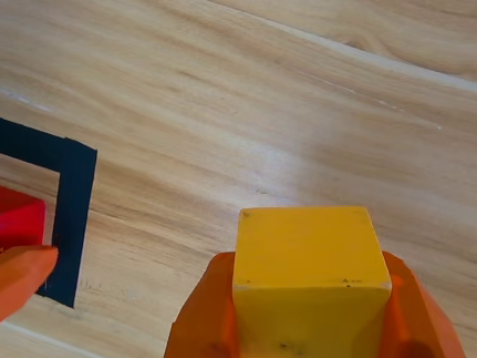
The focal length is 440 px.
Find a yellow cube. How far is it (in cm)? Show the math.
Pixel: (312, 277)
Edges: (232, 291), (390, 288)
Span in the image = √((390 − 232)² + (291 − 288)²) = 158 px
True span ≈ 4.2 cm
Distance from the camera = focal length × true span ÷ span in the image = 440 × 4.2 ÷ 158 = 11.7 cm
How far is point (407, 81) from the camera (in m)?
0.20
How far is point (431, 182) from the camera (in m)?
0.21
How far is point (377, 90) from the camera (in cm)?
20.5
